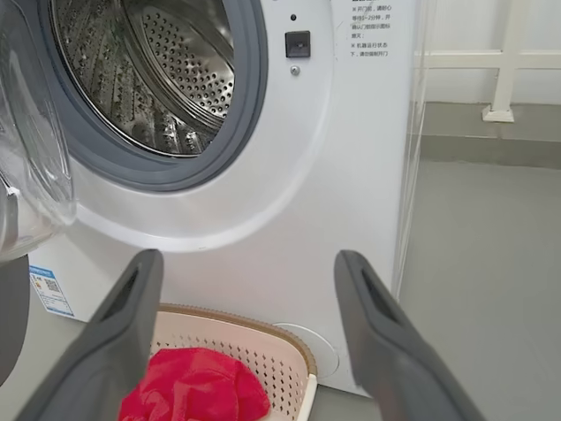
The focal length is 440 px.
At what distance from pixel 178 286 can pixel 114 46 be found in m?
0.501

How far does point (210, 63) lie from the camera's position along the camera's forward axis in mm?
846

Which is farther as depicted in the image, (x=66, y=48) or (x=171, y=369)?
(x=66, y=48)

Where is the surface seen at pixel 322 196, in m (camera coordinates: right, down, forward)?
(0.041, -0.014, 0.457)

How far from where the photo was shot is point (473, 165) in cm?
123.7

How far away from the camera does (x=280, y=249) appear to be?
1.678ft

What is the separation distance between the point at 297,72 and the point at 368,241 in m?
0.188

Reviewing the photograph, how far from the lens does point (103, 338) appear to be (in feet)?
0.256

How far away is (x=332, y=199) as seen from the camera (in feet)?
1.494

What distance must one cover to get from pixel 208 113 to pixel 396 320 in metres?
0.856

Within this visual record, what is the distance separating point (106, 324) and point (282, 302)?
1.594ft

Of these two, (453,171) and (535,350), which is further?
(453,171)

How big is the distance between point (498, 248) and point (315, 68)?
68.7 cm

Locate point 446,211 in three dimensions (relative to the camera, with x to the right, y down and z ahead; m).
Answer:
(0.380, 0.005, 1.051)

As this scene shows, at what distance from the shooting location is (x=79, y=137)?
56.1 cm

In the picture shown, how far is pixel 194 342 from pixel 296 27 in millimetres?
436

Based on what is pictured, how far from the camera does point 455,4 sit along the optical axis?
1.276 metres

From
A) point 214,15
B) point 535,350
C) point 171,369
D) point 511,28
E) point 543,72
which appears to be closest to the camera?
point 171,369

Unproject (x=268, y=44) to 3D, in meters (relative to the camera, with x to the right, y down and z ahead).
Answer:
(-0.014, -0.157, 0.418)

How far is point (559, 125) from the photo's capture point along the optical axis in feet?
4.053

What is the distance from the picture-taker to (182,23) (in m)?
0.819

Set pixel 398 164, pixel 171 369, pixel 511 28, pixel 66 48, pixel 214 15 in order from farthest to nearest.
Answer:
pixel 511 28 → pixel 214 15 → pixel 66 48 → pixel 171 369 → pixel 398 164

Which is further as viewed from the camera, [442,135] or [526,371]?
[442,135]
